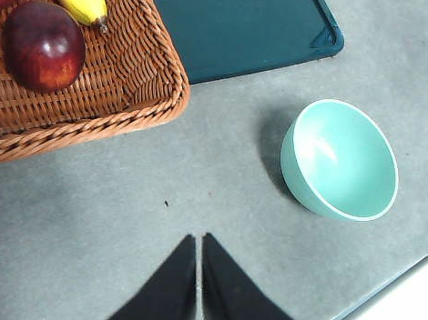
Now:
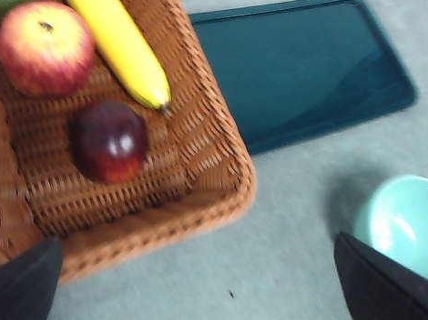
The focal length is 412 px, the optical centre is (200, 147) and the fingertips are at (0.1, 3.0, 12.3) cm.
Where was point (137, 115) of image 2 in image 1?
[72, 20]
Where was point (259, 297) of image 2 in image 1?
[193, 207]
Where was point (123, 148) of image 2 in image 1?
[57, 46]
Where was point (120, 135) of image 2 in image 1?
[55, 32]
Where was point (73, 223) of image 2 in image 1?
[6, 127]
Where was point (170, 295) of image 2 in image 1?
[106, 201]
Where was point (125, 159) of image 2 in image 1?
[59, 58]
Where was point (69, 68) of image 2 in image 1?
out of view
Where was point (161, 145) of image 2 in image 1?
[98, 64]
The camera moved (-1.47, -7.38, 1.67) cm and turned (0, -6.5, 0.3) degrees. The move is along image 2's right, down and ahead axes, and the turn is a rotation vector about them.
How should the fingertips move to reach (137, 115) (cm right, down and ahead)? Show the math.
In image 1: (72, 20)
Lens distortion: small
With the camera's turn undone = (72, 20) rotated by (0, 6.5, -0.3) degrees = (121, 24)
Disparity in y = 24 − 115 = -91 px
Pixels from centre = 24 − 147 = -123 px
Depth = (focal length × move down − pixels from centre × move ahead) / disparity = (412 × (-7.38) − (-123) × 1.67) / (-91) = (-3040.56 − (-205.41)) / (-91) = -2835.15 / (-91) = 31.2 cm
Right of the camera = (x − centre x) × depth / focal length = (137 − 200) × 31.2 / 412 = -4.8 cm
Down from the camera = (y − centre y) × depth / focal length = (115 − 147) × 31.2 / 412 = -2.4 cm
Offset = (right, down, depth) − fingertips = (-4.8, -2.4, 31.2) − (0.1, 3.0, 12.3) = (-4.9, -5.4, 18.9) cm
Would the fingertips close on that exact spot? no
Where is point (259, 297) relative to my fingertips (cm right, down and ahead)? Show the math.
In image 1: (193, 207)
Lens distortion: small
With the camera's turn undone = (193, 207) rotated by (0, 6.5, -0.3) degrees = (240, 207)
Disparity in y = 207 − 297 = -90 px
Pixels from centre = 207 − 147 = 60 px
Depth = (focal length × move down − pixels from centre × move ahead) / disparity = (412 × (-7.38) − 60 × 1.67) / (-90) = (-3040.56 − 100.2) / (-90) = -3140.76 / (-90) = 34.9 cm
Right of the camera = (x − centre x) × depth / focal length = (259 − 200) × 34.9 / 412 = 5.0 cm
Down from the camera = (y − centre y) × depth / focal length = (297 − 147) × 34.9 / 412 = 12.7 cm
Offset = (right, down, depth) − fingertips = (5.0, 12.7, 34.9) − (0.1, 3.0, 12.3) = (4.9, 9.7, 22.6) cm
Would the fingertips close on that exact spot? no
